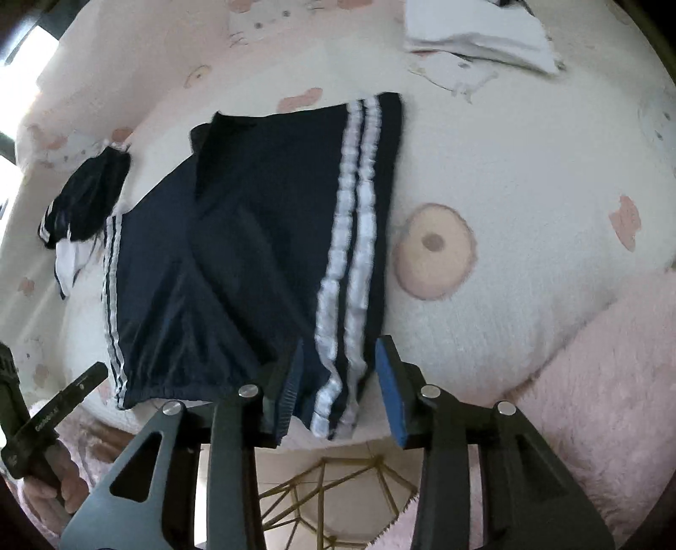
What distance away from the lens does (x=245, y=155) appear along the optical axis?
0.668ft

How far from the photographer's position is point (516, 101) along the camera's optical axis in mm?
155

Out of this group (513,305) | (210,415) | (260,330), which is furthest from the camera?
(260,330)

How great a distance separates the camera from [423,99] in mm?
180

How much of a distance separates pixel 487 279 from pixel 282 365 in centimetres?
12.0

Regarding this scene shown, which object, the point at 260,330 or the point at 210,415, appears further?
the point at 260,330

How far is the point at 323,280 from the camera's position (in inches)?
6.11

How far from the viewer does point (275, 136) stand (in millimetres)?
201

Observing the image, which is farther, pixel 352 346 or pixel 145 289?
pixel 145 289

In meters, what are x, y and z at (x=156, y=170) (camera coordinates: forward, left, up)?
(0.275, 0.255, 0.157)

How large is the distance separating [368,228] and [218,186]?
0.143m

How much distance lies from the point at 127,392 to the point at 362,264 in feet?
0.834

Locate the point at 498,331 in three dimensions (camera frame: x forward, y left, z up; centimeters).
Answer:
(12.4, -9.0, -2.8)

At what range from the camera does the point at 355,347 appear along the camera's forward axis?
0.137 metres

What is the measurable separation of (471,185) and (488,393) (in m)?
0.130

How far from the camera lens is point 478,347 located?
0.126 m

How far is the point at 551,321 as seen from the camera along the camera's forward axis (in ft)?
0.377

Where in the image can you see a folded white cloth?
(478,38)
